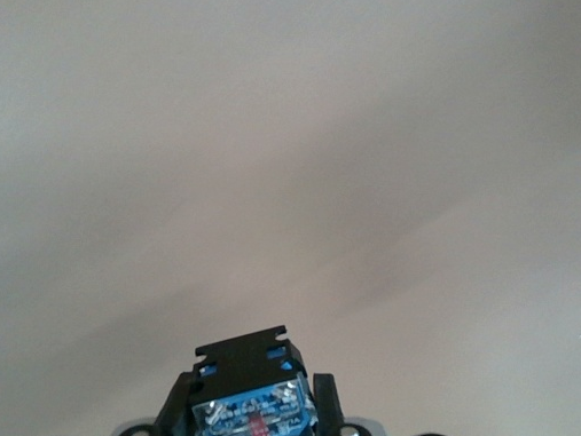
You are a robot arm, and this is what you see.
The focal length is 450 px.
In camera coordinates, the yellow-capped button seen at (256, 431) has a depth of 128 mm.
In camera coordinates, the point at (52, 412) has a depth of 260 mm.
In camera coordinates, the point at (312, 398) has a depth of 140 mm.
In camera coordinates, the point at (355, 87) has a depth of 236 mm.
In camera coordinates, the point at (233, 291) has a depth of 260 mm.
In camera coordinates, the point at (300, 132) has a depth of 237 mm.
Looking through the camera, the point at (201, 195) is about 236 mm away.
Relative to the camera, the point at (440, 391) sits at a depth of 331 mm.
